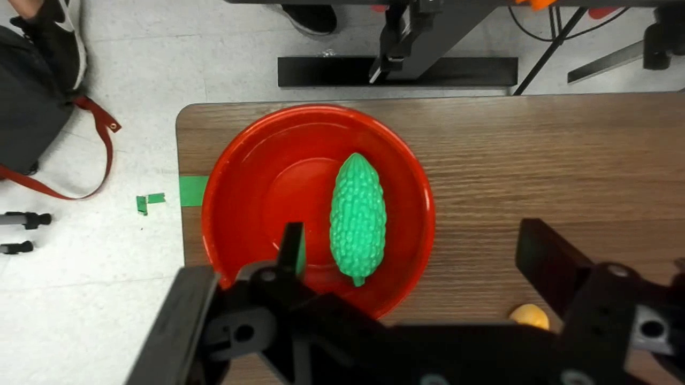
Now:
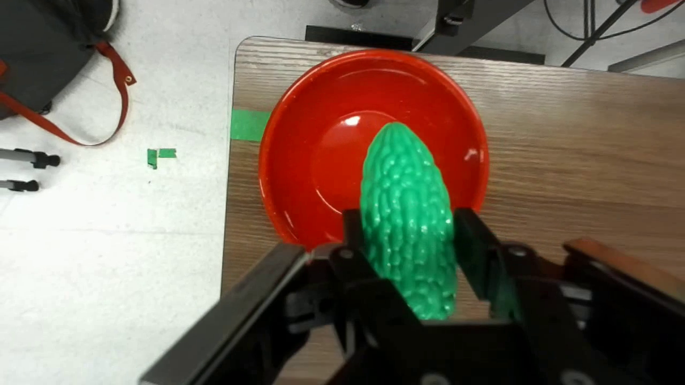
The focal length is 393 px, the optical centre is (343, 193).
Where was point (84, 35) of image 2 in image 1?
[62, 93]
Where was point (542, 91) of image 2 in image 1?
[487, 121]
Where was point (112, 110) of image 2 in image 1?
[97, 162]
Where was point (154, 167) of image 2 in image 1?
[144, 213]
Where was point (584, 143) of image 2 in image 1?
[536, 167]
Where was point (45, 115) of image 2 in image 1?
[32, 175]
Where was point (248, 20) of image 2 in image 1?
[221, 59]
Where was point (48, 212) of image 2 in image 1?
[45, 269]
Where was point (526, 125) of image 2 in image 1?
[475, 157]
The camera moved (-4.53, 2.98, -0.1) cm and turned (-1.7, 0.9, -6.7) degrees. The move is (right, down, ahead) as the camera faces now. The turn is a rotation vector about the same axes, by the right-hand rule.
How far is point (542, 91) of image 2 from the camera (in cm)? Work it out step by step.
Same point in image 1: (487, 121)
Lens distortion: small
Without the rotation = (487, 121) rotated by (1.7, -0.9, 6.7) degrees = (489, 126)
Shift in x = 489 − 542 = -53 px
Pixels from centre = 489 − 343 = 146 px
Depth = (focal length × move right − pixels from centre × move ahead) ÷ shift = (393 × (-4.53) − 146 × (-0.1)) ÷ (-53) = (-1780.29 − (-14.6)) ÷ (-53) = -1765.69 ÷ (-53) = 33.3 cm
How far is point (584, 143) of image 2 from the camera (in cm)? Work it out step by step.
Same point in image 1: (536, 167)
Lens distortion: small
Without the rotation = (536, 167) rotated by (1.7, -0.9, 6.7) degrees = (531, 178)
Shift in x = 531 − 584 = -53 px
Pixels from centre = 531 − 343 = 188 px
Depth = (focal length × move right − pixels from centre × move ahead) ÷ shift = (393 × (-4.53) − 188 × (-0.1)) ÷ (-53) = (-1780.29 − (-18.8)) ÷ (-53) = -1761.49 ÷ (-53) = 33.2 cm
